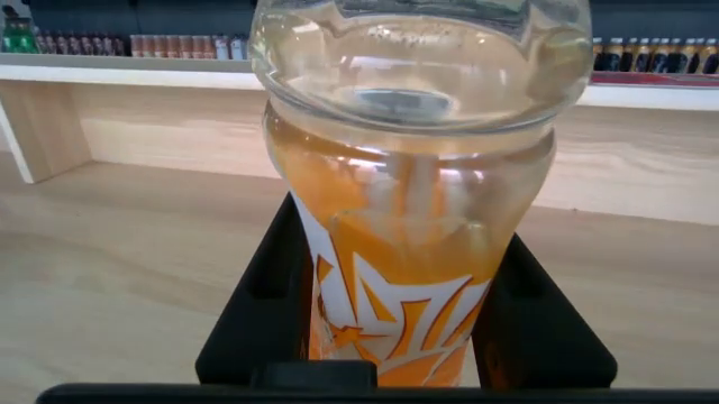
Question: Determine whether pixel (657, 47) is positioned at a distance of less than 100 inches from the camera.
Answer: yes

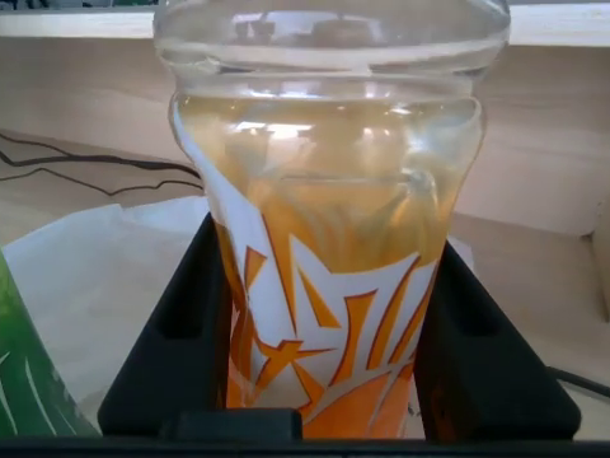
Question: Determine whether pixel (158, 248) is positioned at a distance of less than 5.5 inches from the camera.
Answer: no

